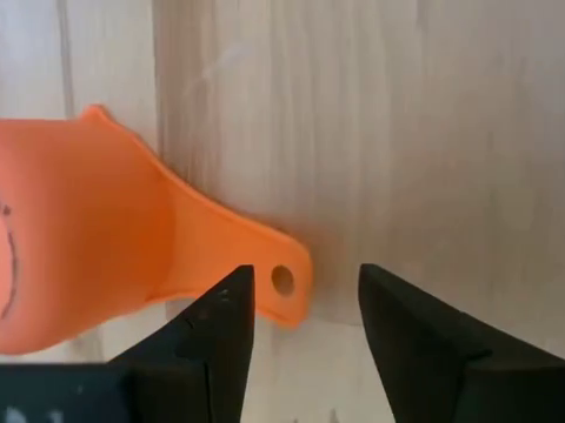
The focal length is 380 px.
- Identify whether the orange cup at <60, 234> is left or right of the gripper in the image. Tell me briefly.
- In this image, the orange cup at <60, 234> sits on the gripper's left.
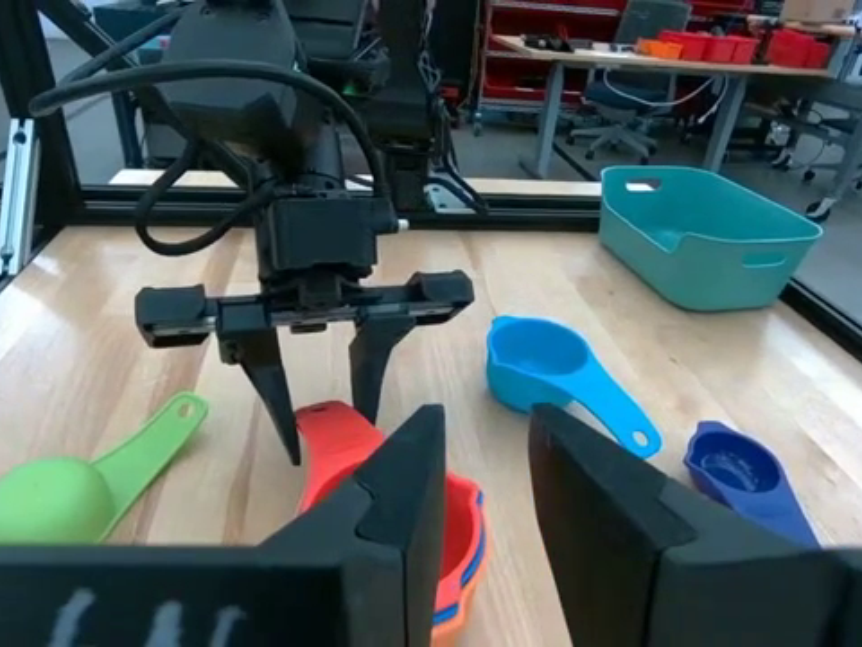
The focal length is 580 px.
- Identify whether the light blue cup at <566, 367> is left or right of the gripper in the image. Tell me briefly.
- In this image, the light blue cup at <566, 367> sits on the gripper's right.
